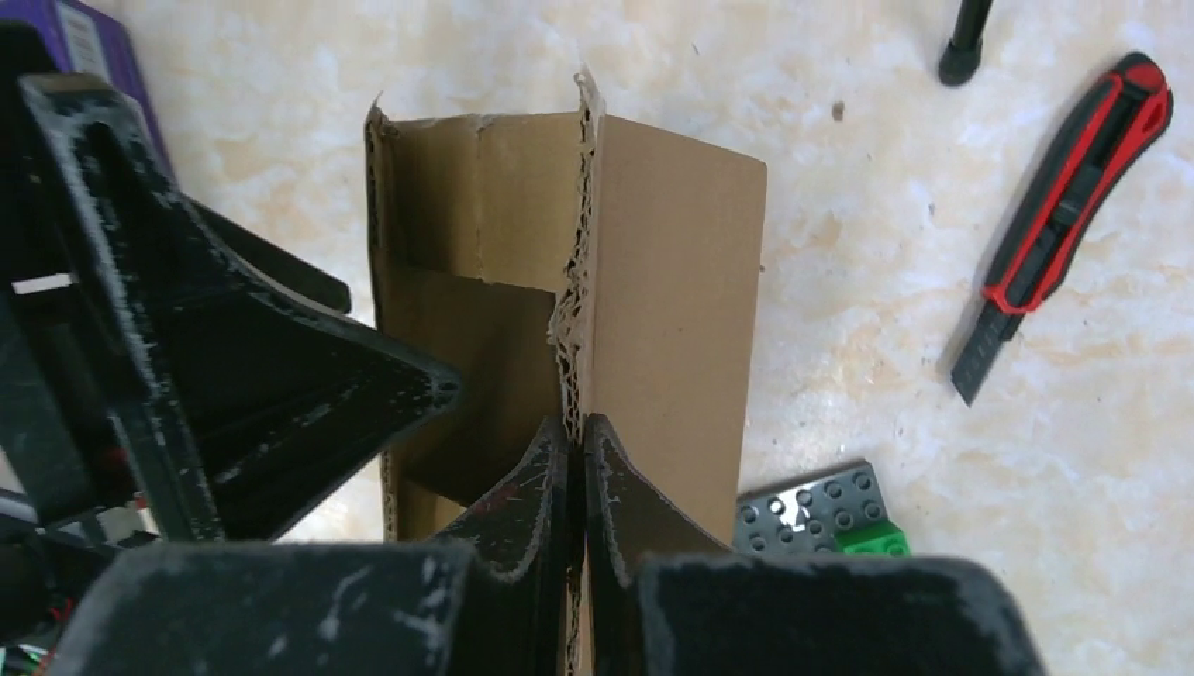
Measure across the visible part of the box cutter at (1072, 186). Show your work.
Actual size ≈ 17.0 cm
Opposite edges: (960, 353), (1155, 65)
Apparent size = √((1155 − 960)² + (353 − 65)²) = 348 px
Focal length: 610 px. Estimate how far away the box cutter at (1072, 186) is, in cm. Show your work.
Distance from the camera = focal length × actual size / apparent size = 610 × 17.0 / 348 = 29.8 cm
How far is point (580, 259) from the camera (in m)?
0.150
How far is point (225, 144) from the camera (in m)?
0.370
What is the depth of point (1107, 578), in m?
0.326
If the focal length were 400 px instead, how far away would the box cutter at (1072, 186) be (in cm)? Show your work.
Distance from the camera = focal length × actual size / apparent size = 400 × 17.0 / 348 = 19.5 cm
